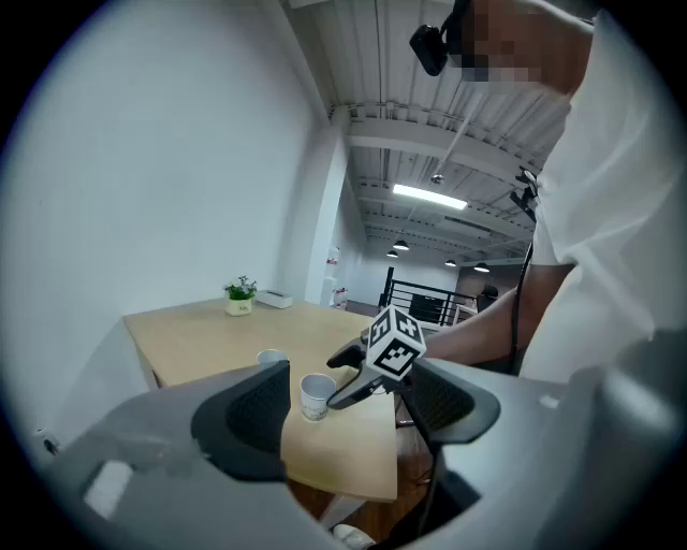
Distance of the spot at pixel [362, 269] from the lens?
459.7 cm
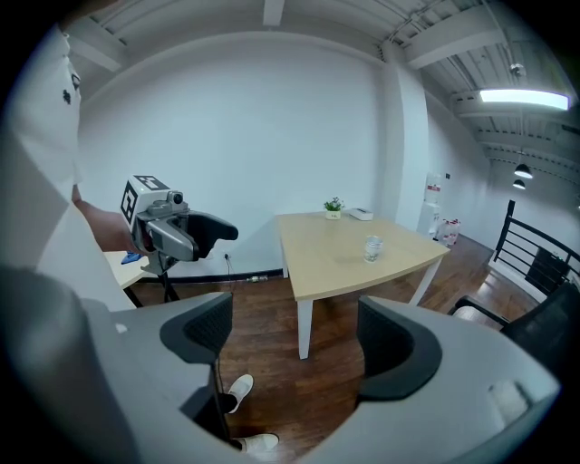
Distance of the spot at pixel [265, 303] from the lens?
123.0 cm
